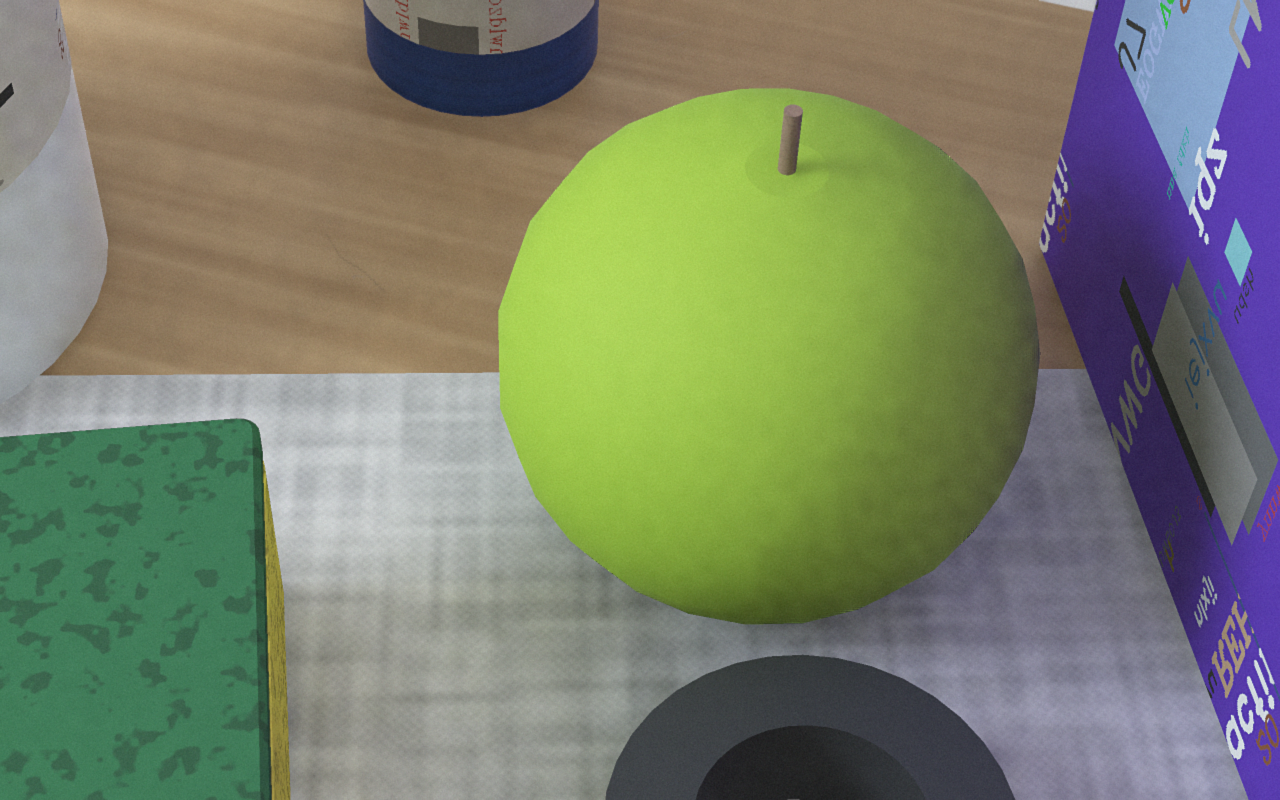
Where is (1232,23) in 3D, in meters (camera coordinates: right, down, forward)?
(0.081, -0.051, 0.291)

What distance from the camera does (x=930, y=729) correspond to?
0.29 m

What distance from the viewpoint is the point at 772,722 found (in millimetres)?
291

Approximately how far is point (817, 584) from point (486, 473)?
0.07 metres

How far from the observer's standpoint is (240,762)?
0.852 ft

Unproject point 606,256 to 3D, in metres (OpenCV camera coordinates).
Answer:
(-0.004, -0.019, 0.284)

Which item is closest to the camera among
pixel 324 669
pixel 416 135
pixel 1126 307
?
pixel 324 669

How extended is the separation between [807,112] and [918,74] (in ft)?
0.41

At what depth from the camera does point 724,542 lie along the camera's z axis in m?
0.28

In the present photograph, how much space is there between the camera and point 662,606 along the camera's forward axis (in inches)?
12.87

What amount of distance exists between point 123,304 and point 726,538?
0.14 metres

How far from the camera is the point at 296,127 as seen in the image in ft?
1.31

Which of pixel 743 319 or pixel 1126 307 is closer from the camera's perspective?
pixel 743 319

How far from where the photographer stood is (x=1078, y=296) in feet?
1.19

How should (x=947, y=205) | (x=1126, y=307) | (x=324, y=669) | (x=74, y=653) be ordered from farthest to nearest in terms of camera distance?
(x=1126, y=307)
(x=324, y=669)
(x=947, y=205)
(x=74, y=653)

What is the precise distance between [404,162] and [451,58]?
2.1cm

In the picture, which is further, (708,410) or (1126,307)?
(1126,307)

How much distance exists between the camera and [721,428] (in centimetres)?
27.6

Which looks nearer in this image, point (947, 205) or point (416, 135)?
point (947, 205)

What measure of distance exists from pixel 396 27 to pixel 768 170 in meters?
0.13

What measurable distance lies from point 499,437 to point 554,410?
6.1cm

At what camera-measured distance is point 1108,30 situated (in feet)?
1.11

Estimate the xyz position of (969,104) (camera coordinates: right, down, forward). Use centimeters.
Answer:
(6.4, -5.7, 41.1)
